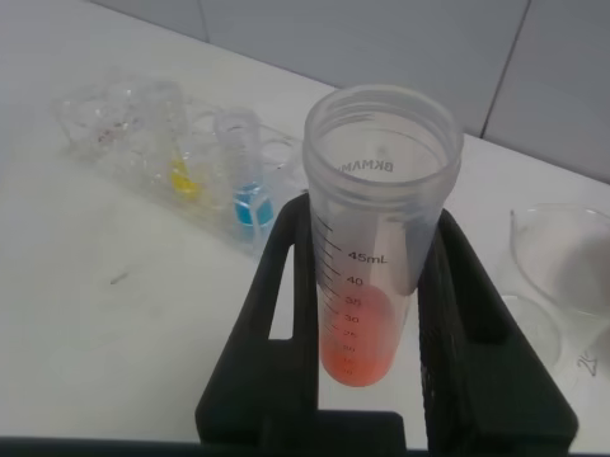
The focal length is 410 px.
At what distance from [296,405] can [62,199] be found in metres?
0.430

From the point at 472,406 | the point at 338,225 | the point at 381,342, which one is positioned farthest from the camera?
the point at 381,342

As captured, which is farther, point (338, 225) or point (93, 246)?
point (93, 246)

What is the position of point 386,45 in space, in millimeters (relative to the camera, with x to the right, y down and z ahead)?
(90, -200, 445)

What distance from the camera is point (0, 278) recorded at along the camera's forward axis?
14.38 inches

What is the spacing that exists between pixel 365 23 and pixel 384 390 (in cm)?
37.1

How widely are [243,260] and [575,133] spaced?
341 mm

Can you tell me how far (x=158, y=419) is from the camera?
0.928 ft

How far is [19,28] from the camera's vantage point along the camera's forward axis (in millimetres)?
669

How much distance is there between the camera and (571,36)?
1.102 feet

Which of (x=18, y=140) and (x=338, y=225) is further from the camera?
(x=18, y=140)

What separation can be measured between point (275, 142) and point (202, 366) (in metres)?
0.255

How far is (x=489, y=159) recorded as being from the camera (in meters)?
0.429

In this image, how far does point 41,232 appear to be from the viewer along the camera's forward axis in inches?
15.60

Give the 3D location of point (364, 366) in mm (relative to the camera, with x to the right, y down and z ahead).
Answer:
(20, 46, 135)

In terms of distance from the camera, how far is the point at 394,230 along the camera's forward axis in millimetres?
93

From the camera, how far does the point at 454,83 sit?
428mm
